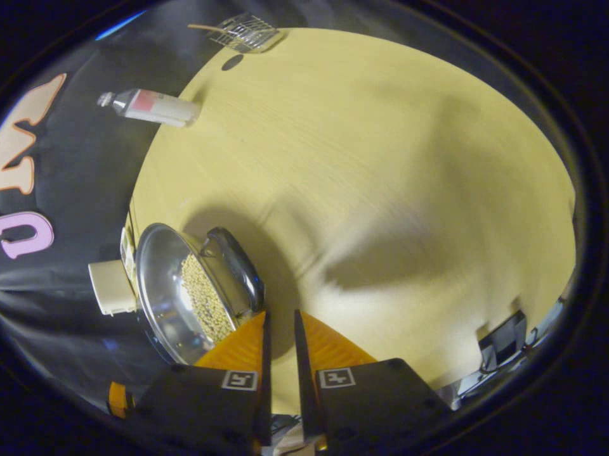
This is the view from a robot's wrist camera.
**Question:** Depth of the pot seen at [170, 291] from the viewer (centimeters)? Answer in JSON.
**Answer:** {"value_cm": 26.7}

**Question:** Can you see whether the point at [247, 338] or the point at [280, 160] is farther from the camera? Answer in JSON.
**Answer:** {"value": "point at [280, 160]"}

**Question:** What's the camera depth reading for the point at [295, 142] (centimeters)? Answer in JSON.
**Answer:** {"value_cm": 19.1}

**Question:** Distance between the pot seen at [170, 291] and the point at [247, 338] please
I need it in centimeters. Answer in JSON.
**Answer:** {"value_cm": 25.9}

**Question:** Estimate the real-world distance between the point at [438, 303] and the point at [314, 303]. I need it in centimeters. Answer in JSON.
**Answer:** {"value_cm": 11.7}

